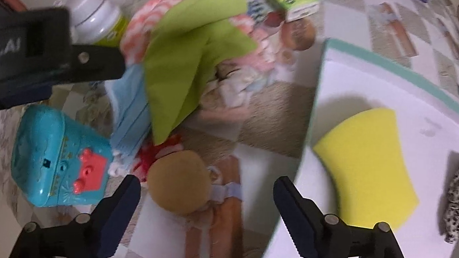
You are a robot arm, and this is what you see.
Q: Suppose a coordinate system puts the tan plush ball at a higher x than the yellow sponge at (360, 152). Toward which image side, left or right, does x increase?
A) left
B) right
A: A
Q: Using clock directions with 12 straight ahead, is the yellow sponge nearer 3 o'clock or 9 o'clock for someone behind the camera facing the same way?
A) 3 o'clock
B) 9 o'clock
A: A
